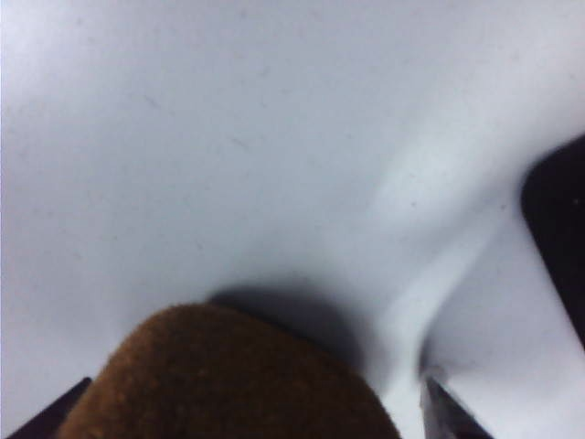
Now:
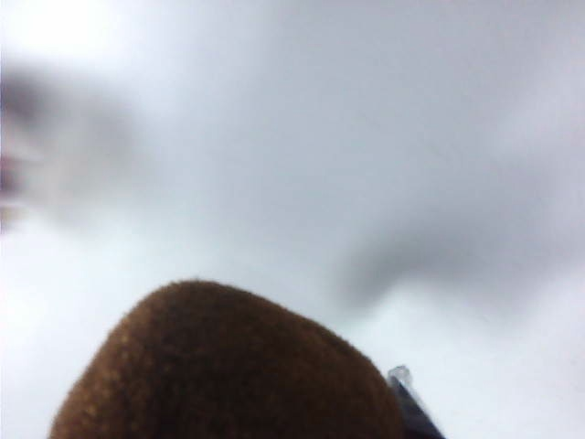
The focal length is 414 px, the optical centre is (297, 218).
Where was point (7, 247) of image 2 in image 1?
out of view
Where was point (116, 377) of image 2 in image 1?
on the gripper
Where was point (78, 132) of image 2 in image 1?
out of view
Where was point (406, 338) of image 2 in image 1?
hidden
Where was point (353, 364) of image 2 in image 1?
on the gripper
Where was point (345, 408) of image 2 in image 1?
on the gripper
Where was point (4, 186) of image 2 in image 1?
out of view
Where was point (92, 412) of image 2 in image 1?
on the gripper
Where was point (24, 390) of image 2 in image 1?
out of view
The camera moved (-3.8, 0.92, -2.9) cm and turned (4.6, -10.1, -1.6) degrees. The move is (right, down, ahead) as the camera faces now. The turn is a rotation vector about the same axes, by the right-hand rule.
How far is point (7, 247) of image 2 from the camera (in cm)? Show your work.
In image 1: out of view, so can't triangulate
Estimated depth: about 17.0 cm
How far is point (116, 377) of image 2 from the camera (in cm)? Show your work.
In image 1: it moves with the camera, so can't triangulate
Estimated depth: about 6.3 cm
